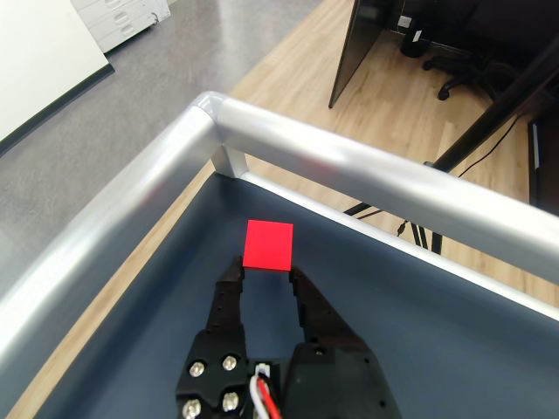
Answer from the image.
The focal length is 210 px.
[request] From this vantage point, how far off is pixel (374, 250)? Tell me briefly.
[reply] The estimated depth of pixel (374, 250) from the camera is 17.2 centimetres.
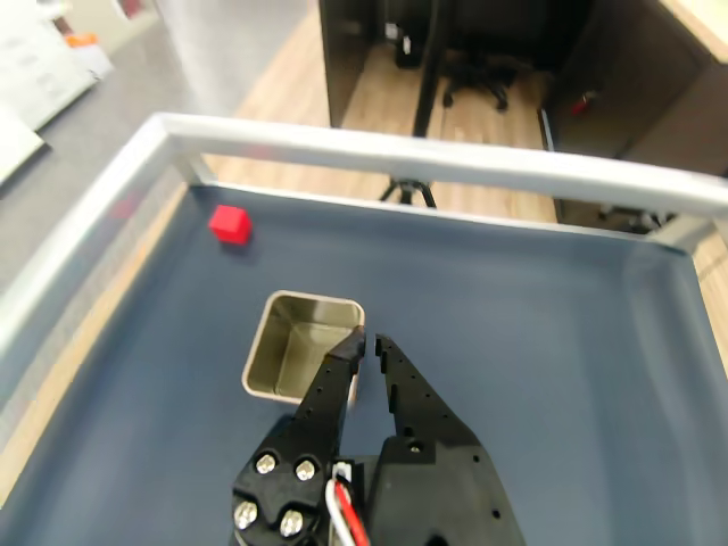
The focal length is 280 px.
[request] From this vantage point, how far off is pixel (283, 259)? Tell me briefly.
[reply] The estimated depth of pixel (283, 259) from the camera is 28.6 centimetres.
